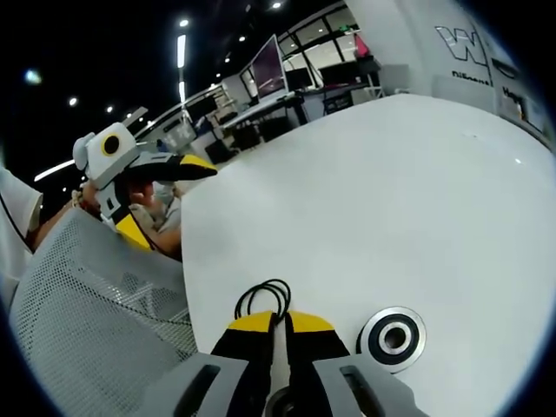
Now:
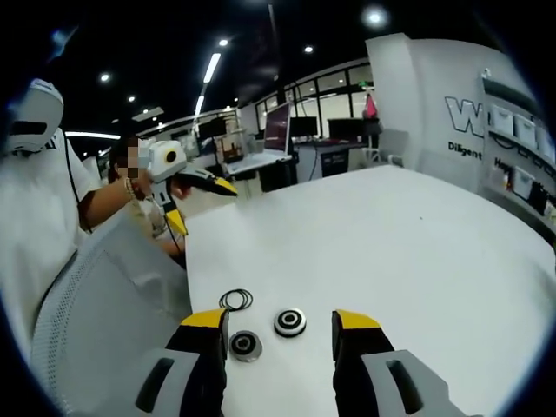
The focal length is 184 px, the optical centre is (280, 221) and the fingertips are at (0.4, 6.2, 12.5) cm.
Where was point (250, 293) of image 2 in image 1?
[285, 283]
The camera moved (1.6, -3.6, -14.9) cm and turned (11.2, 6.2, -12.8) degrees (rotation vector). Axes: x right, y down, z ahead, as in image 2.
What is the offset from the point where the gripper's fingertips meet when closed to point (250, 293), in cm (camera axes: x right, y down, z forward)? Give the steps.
Same point in image 1: (285, 283)
Lens distortion: too large to triangulate
Depth by eye ≈ 28.4 cm
Right of the camera ≈ -4.9 cm
Down from the camera ≈ 11.8 cm
From the fingertips = (right, down, depth) − fingertips = (-4.9, 11.8, 28.4) − (0.4, 6.2, 12.5) = (-5.3, 5.6, 15.9) cm
If I closed now, would that point be between the fingertips? no
